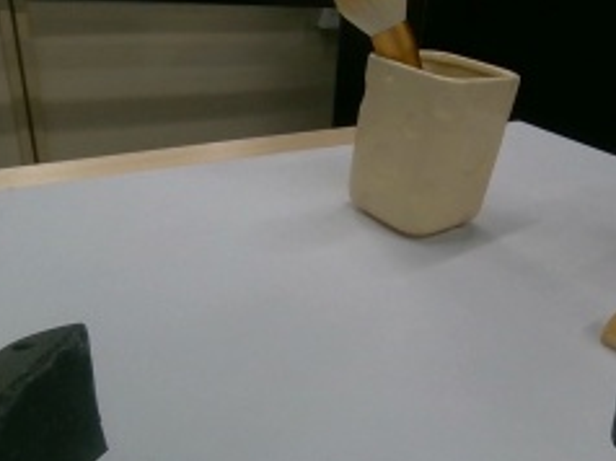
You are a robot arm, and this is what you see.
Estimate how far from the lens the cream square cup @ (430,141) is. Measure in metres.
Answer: 0.353 metres.
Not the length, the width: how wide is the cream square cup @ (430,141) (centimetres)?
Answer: 10.0 centimetres.
